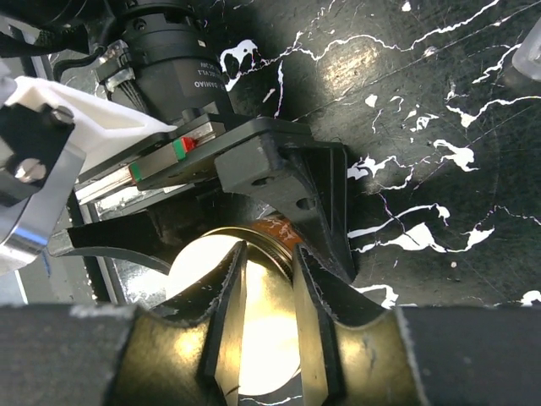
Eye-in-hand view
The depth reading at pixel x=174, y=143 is 119 mm.
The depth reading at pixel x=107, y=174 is 137 mm.
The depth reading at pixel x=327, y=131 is 197 mm.
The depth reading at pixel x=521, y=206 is 158 mm.
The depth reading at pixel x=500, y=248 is 164 mm.
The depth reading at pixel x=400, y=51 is 174 mm.
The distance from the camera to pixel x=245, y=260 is 134 mm.
